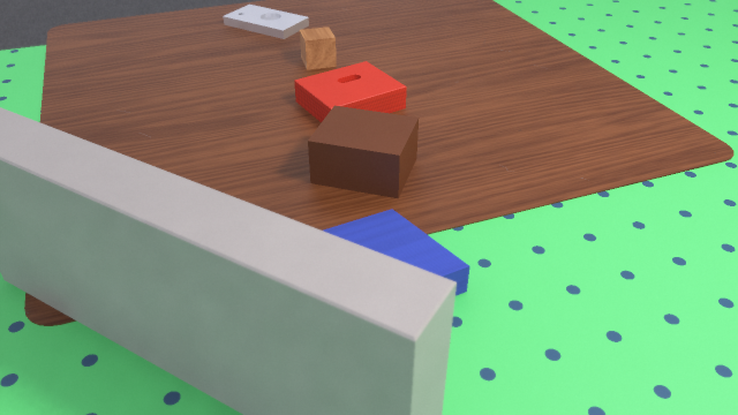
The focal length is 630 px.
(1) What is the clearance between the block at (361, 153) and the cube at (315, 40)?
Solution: 12.9 cm.
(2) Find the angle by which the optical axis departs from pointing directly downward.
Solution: 54°.
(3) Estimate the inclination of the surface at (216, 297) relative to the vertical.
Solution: 0°.
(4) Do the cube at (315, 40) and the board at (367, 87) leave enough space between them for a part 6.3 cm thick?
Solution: No.
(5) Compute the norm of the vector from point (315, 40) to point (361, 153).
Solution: 18.8 cm.
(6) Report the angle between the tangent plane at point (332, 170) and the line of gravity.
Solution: 0°.
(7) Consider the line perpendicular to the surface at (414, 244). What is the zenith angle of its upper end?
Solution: 12°.
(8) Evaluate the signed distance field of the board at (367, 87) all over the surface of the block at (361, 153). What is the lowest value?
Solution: 2.1 cm.
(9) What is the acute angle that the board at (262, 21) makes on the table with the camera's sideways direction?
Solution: 31°.
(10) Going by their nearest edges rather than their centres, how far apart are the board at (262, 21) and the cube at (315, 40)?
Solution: 4.8 cm.
